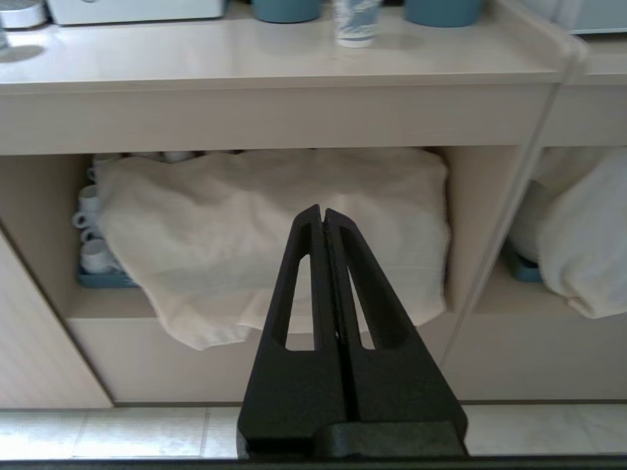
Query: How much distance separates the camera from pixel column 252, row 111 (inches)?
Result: The camera is 21.7 inches from pixel column 252, row 111.
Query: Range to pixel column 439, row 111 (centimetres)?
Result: I'd say 56.7 centimetres.
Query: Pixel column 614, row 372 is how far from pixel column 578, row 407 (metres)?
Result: Best guess: 0.149 metres.
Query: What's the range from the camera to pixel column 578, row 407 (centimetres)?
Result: Looks like 113.1 centimetres.
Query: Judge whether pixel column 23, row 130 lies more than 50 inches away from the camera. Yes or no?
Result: no
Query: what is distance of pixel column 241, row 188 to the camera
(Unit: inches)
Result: 31.7 inches from the camera.
